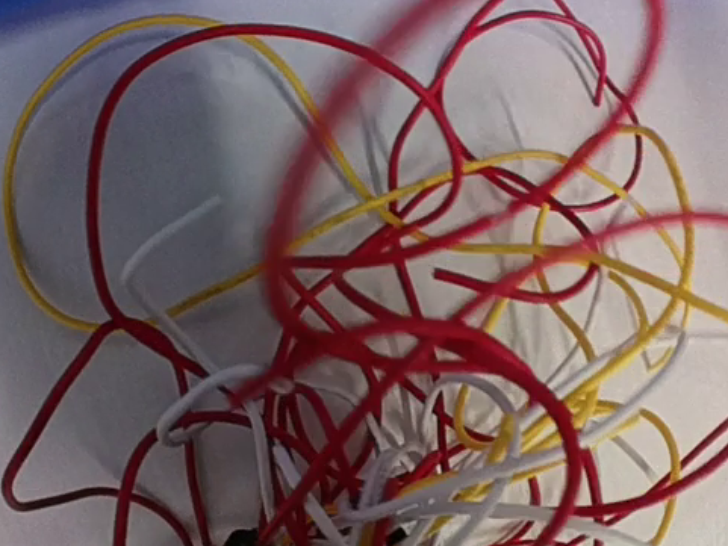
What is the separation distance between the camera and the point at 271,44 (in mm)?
108

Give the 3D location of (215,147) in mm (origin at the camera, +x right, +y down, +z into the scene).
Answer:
(-31, -27, 104)

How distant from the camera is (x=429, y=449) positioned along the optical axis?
4.08 inches

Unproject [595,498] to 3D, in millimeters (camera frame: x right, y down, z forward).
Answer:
(60, 56, 114)

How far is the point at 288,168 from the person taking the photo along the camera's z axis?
0.107m

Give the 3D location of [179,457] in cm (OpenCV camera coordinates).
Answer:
(-3.8, 3.9, 9.8)

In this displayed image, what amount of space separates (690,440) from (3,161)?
197 mm

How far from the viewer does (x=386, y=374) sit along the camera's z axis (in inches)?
3.94

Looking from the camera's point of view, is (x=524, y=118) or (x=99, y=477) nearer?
(x=99, y=477)

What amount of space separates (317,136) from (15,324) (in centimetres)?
7.7

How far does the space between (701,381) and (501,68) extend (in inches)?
4.20

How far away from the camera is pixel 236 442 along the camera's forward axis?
0.330 ft

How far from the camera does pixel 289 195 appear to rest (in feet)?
0.350

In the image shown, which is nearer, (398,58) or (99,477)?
(99,477)

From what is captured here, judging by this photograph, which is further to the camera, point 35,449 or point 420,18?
point 420,18

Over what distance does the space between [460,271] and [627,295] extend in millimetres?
50

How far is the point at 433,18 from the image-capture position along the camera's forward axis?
0.385ft

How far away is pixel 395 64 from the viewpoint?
0.114 metres

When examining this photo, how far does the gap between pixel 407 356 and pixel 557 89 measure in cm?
8.0

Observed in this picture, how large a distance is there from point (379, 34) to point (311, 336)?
0.072 meters

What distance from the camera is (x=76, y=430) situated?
9.3cm
